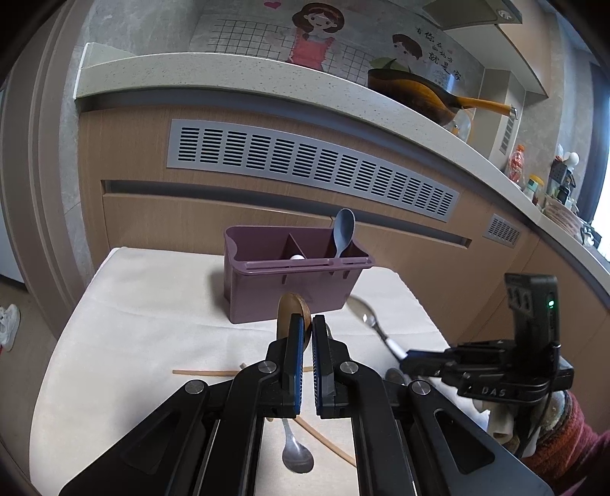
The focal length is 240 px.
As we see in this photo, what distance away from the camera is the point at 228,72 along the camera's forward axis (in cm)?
22.9

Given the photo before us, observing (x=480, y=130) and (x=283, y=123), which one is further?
(x=480, y=130)

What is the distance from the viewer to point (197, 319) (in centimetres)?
27.2

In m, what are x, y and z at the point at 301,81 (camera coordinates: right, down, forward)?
(-0.006, -0.243, 0.257)

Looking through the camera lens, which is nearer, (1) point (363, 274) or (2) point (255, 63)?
(2) point (255, 63)

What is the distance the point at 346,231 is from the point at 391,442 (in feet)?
1.06

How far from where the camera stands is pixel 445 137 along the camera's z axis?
338mm

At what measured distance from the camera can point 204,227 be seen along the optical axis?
380 millimetres

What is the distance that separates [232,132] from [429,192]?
1.286 feet

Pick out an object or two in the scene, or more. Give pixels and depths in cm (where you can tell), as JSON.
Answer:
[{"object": "blue spoon", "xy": [343, 232], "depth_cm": 35.4}, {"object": "white cloth", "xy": [133, 324], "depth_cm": 22.7}, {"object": "grey vent", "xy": [305, 168], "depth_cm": 35.8}, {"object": "wooden spoon", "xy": [288, 311]}, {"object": "clear-bowled metal spoon", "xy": [368, 316]}, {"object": "purple utensil caddy", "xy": [289, 282], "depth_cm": 27.5}]

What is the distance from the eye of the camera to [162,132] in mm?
271

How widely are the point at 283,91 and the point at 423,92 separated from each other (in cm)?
43.8

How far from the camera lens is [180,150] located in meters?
0.29

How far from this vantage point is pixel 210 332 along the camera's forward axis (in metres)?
0.26

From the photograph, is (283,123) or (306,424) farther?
(283,123)

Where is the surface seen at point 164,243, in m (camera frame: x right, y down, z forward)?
(-0.258, -0.025, 0.375)

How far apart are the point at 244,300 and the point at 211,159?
219 millimetres

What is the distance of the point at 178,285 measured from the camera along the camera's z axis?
0.31 meters
